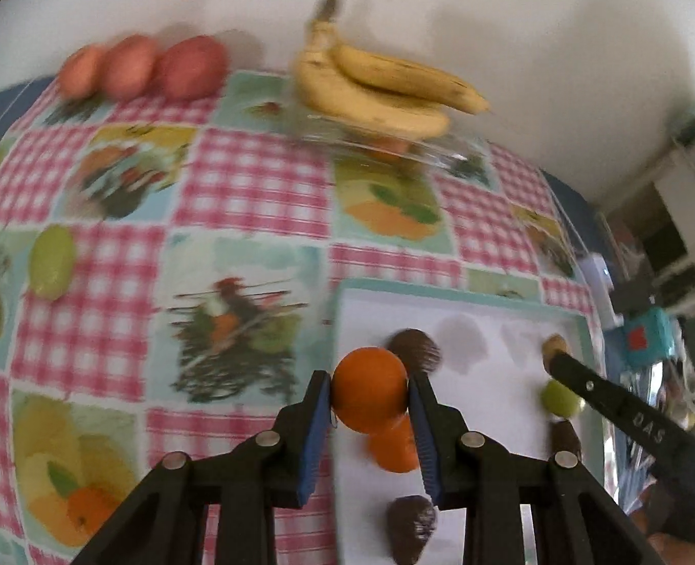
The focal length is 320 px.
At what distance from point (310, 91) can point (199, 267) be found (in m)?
0.159

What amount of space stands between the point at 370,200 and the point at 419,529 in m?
0.253

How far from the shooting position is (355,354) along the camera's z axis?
0.378 feet

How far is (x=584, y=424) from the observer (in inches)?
9.67

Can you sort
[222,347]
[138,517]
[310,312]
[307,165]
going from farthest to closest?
[307,165], [310,312], [222,347], [138,517]

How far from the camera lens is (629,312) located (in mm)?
299

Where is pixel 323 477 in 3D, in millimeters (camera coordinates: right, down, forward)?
(-17, 121, 168)

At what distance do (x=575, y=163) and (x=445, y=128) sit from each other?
0.371m

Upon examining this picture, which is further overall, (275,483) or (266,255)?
(266,255)

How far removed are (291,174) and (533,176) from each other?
39.4 cm

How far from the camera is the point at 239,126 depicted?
0.266 m

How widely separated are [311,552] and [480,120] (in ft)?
1.728

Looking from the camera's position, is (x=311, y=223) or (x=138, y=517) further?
(x=311, y=223)

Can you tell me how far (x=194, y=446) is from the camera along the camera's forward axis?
152 mm

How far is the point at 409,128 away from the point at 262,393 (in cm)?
24.1

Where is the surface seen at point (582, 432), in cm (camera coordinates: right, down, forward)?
(25.7, 16.3, 24.5)

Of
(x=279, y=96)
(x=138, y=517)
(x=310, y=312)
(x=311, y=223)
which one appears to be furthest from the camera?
(x=279, y=96)

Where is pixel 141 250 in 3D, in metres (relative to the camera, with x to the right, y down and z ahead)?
(-0.145, -0.024, 0.186)

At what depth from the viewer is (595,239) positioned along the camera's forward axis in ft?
1.472

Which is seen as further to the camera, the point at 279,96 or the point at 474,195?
the point at 474,195

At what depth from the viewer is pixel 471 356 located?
0.237 m

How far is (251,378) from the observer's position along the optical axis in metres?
0.182

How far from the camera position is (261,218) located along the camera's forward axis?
225 millimetres
